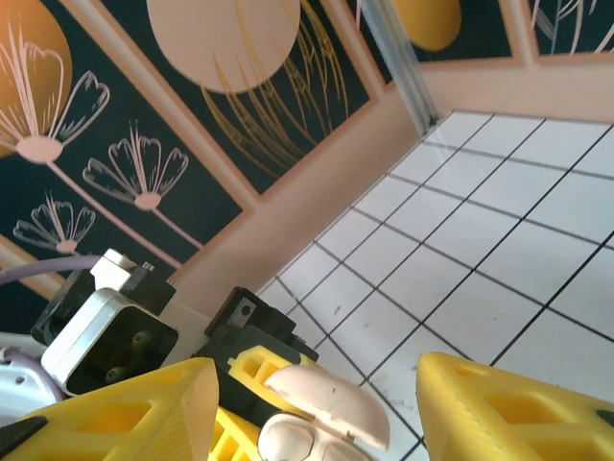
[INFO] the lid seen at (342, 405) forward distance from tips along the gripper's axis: 0.019 metres
